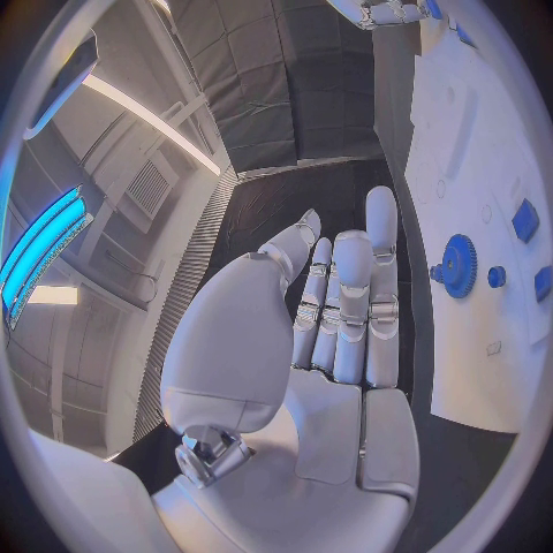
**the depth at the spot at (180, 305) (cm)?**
117 centimeters.

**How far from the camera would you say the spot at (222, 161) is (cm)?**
193 centimeters.

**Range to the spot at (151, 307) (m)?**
1.32 meters.

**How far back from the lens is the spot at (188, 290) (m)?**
1.19 meters.

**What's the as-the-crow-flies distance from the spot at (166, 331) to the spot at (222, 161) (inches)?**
75 inches.

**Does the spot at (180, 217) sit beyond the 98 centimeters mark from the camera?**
Yes.

